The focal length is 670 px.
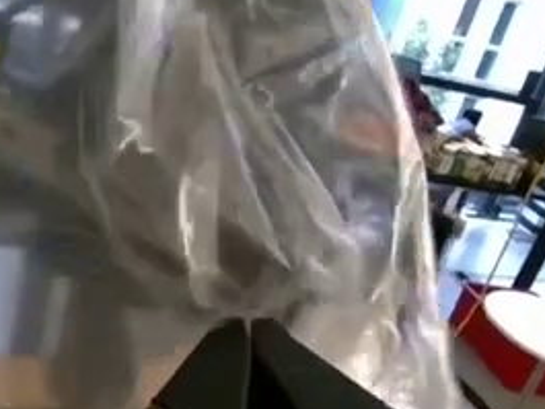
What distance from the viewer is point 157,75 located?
15.7 centimetres

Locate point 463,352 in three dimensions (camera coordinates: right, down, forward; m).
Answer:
(0.793, 0.627, 2.901)

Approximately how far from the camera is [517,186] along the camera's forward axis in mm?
2591

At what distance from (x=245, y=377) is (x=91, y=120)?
0.097m

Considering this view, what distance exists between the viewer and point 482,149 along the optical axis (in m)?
2.566

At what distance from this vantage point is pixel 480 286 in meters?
3.234

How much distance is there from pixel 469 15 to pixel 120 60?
4.023m

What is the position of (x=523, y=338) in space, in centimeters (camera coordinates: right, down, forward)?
(60.3, 32.8, 169.5)

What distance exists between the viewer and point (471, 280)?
140.61 inches

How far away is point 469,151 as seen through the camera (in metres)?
2.492

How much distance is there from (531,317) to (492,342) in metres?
1.088

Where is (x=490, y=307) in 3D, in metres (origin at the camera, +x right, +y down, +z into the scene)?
(0.562, 0.271, 1.816)

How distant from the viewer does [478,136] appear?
2705 millimetres

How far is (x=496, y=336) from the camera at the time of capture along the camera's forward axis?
2.840 metres

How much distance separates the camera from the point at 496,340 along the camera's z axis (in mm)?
2841
